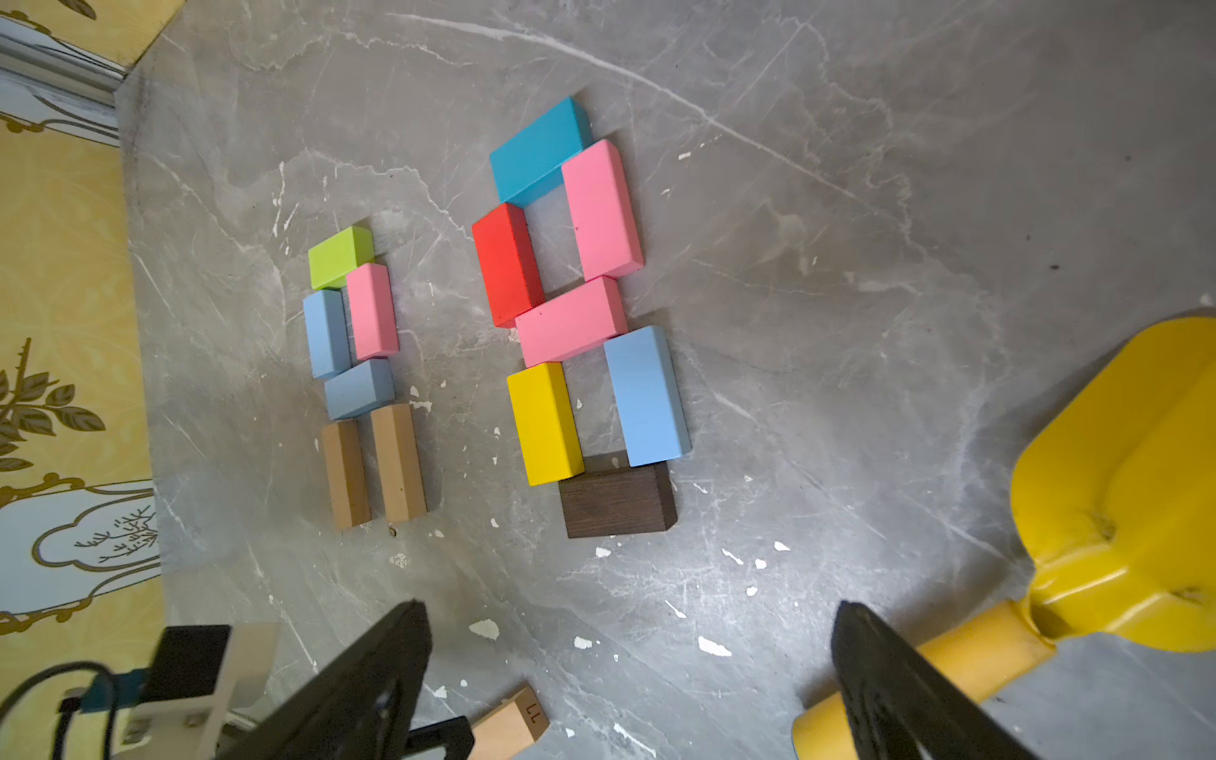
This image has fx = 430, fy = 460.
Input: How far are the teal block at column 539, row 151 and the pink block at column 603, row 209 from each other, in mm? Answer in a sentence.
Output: The estimated distance from the pink block at column 603, row 209 to the teal block at column 539, row 151 is 52 millimetres.
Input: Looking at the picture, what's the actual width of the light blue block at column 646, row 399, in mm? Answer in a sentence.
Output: Width-wise, the light blue block at column 646, row 399 comes in at 31 millimetres.
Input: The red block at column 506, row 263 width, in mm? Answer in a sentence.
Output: To grasp the red block at column 506, row 263, the gripper must open about 32 millimetres.
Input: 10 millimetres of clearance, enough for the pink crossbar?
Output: no
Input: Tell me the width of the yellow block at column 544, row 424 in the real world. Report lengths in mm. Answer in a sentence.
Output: Measured across, the yellow block at column 544, row 424 comes to 33 millimetres.
